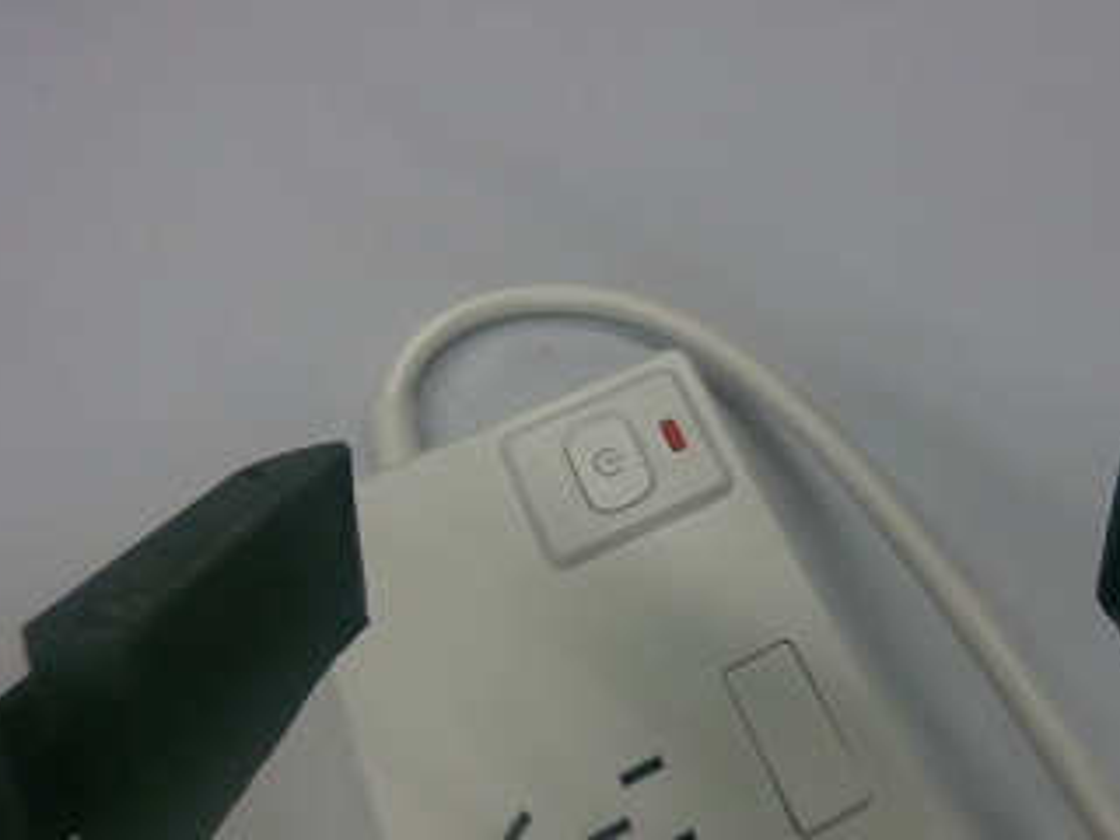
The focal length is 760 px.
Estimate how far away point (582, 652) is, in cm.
13.2
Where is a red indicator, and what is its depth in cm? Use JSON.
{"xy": [670, 425], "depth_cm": 14.5}
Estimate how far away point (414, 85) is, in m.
0.213
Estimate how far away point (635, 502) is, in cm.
14.0
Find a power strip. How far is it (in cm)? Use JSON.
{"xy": [603, 684], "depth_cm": 13.0}
